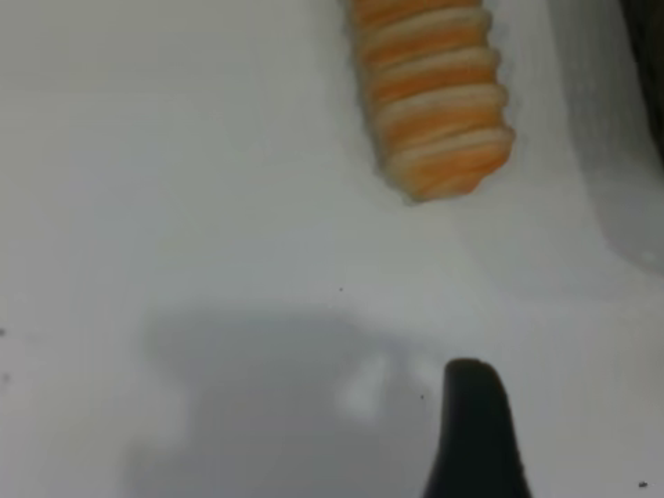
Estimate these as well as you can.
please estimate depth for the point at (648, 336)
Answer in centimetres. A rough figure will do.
approximately 40 centimetres
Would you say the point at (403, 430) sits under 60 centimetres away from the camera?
yes
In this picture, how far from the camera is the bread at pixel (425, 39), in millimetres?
approximately 375 millimetres
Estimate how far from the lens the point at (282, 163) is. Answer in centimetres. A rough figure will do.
approximately 40 centimetres
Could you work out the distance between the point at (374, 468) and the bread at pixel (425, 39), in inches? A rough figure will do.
approximately 8 inches
